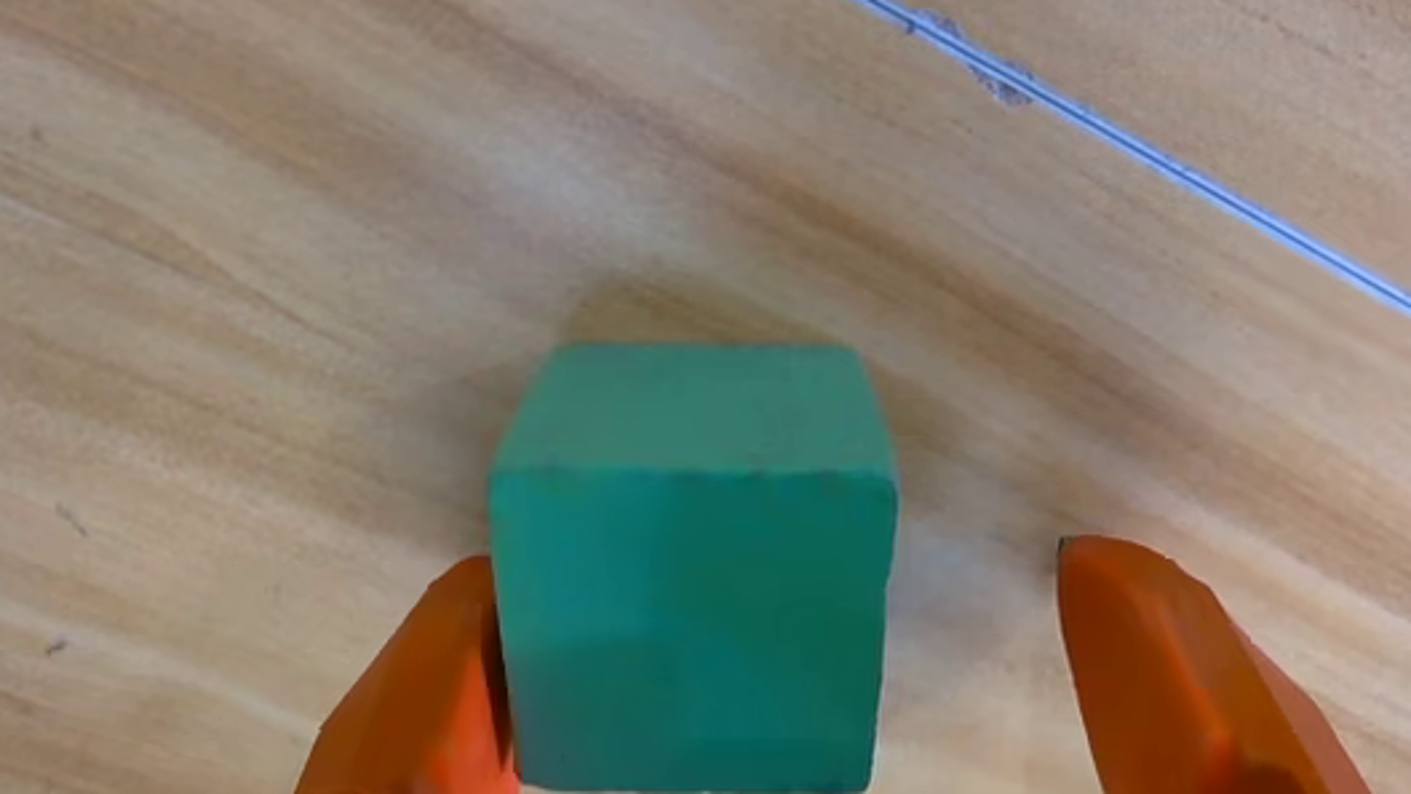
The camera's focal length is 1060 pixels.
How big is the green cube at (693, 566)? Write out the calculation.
True size ≈ 5.4 cm
Opposite edges: (693, 346), (693, 792)
Size in pixels = 792 - 346 = 446 px
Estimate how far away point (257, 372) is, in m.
0.14
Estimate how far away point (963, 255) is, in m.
0.13
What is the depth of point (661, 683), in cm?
11.2
